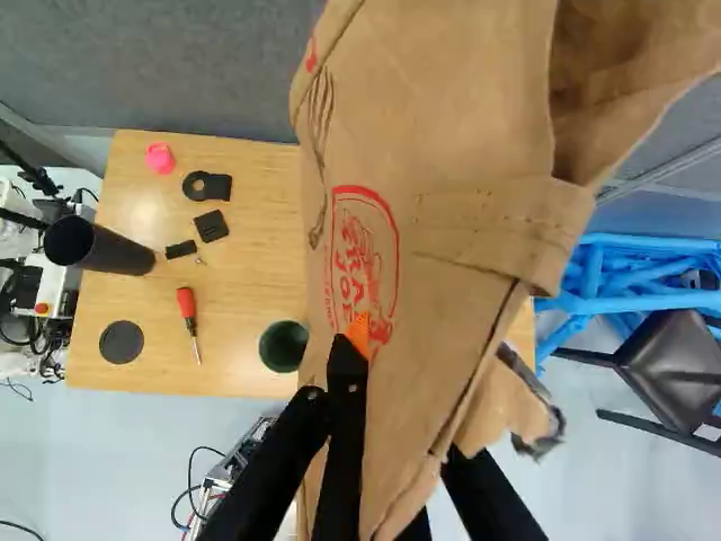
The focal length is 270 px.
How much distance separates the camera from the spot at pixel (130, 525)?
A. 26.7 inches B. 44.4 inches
B
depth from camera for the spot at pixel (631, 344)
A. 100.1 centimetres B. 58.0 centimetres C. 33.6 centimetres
A
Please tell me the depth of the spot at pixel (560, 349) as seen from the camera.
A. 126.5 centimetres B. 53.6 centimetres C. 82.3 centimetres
A
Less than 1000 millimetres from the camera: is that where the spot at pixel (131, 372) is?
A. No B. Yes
B
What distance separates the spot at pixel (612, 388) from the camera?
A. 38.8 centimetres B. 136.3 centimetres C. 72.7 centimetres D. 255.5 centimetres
B
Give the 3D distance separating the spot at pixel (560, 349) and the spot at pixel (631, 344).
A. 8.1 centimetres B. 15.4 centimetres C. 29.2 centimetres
C
